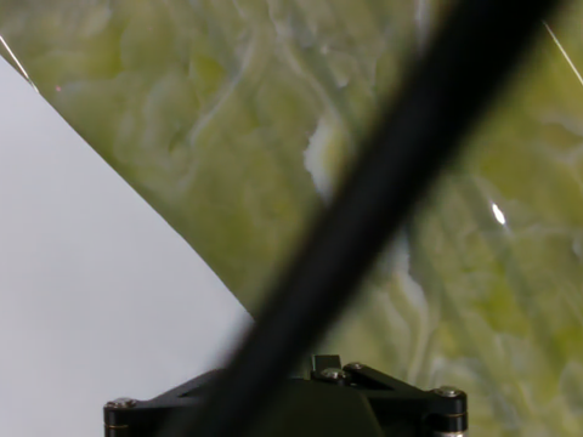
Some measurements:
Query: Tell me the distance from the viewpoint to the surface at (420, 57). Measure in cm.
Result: 28.3 centimetres
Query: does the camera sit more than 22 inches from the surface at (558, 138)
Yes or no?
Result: No
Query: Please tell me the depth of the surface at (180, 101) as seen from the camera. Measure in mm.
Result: 283 millimetres
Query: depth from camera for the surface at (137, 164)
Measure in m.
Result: 0.285 metres
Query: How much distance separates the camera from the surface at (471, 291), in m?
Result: 0.299 metres
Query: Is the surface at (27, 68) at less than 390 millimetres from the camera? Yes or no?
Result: Yes
